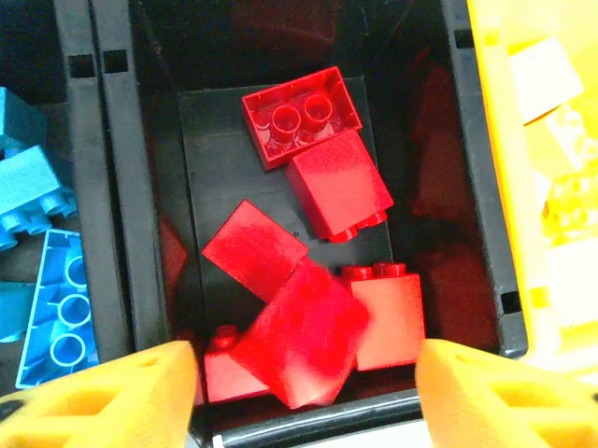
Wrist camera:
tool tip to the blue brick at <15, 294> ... 127 millimetres
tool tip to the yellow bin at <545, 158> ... 166 millimetres
